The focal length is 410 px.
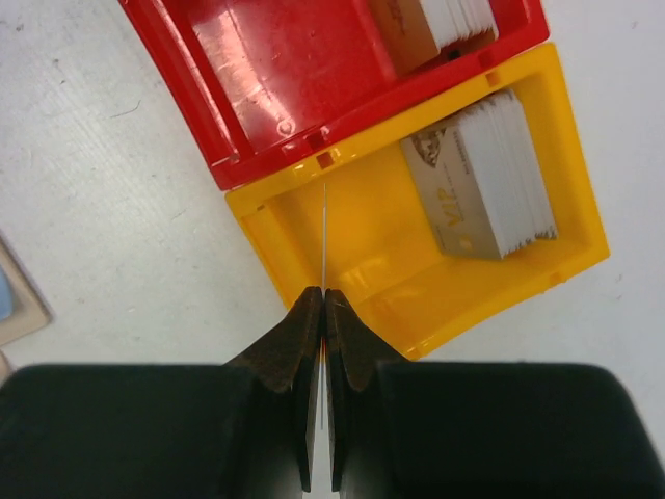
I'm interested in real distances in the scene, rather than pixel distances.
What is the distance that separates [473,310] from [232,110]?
18.0 cm

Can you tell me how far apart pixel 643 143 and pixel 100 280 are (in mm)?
396

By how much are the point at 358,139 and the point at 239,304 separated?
147 mm

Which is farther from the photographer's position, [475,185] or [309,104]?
[309,104]

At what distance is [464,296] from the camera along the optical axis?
0.24m

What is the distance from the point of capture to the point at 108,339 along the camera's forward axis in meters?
0.27

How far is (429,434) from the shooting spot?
0.03 m

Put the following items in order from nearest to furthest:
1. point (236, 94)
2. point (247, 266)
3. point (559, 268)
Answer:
point (559, 268) < point (236, 94) < point (247, 266)

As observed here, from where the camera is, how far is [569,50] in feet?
0.91

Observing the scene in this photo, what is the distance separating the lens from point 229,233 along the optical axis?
26.9 cm

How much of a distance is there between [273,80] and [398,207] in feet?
0.38

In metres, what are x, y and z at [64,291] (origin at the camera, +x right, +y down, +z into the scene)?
(-0.172, 0.028, 0.262)

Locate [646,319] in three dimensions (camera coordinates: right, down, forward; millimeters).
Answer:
(262, 59, 335)

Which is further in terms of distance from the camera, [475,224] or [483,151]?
[475,224]

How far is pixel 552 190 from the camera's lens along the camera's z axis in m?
0.23

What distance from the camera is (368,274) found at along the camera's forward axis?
0.29 meters

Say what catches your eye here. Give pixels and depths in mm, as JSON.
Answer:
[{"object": "thin card", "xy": [324, 235], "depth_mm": 277}, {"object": "red bin", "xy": [281, 73], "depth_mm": 249}, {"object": "orange bin", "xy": [378, 244], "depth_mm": 285}]

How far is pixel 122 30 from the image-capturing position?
234 millimetres
